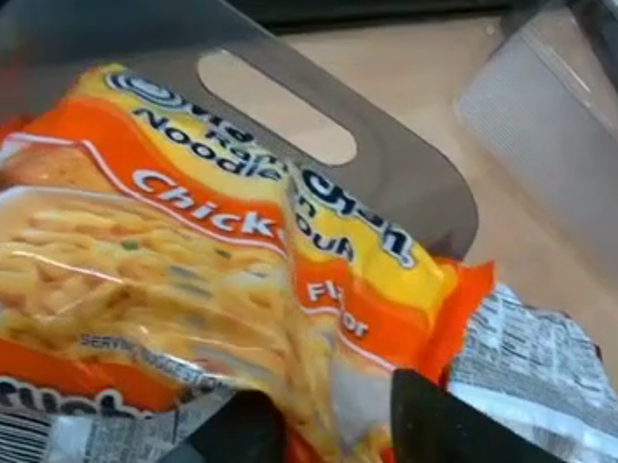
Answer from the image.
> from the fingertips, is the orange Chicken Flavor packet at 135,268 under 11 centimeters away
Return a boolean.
True
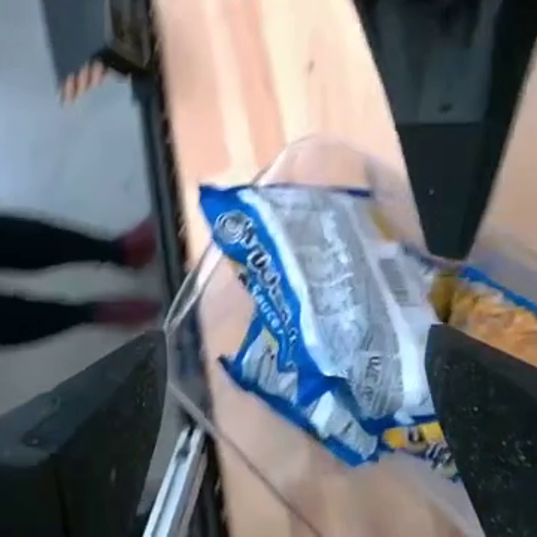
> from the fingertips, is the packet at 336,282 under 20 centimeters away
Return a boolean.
True
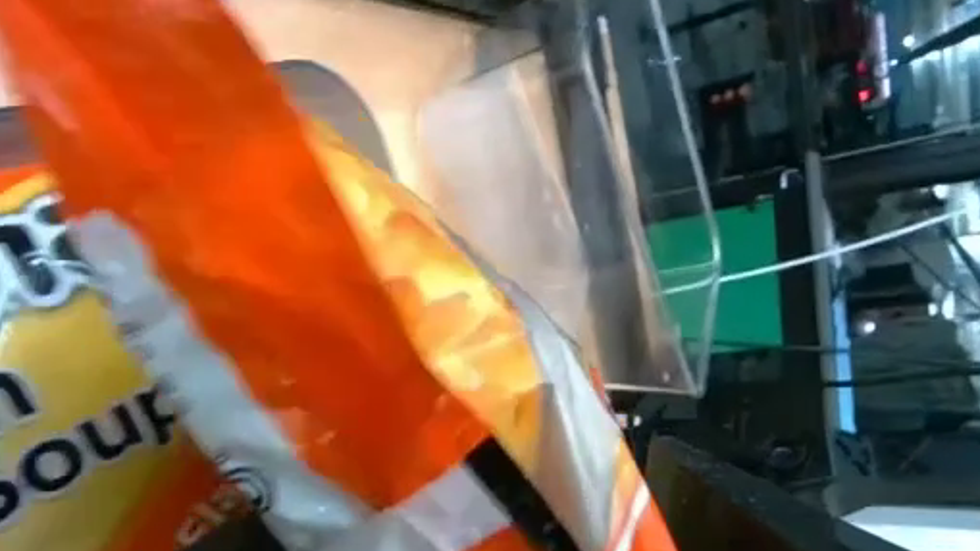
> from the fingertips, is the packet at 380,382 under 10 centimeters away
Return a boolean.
True
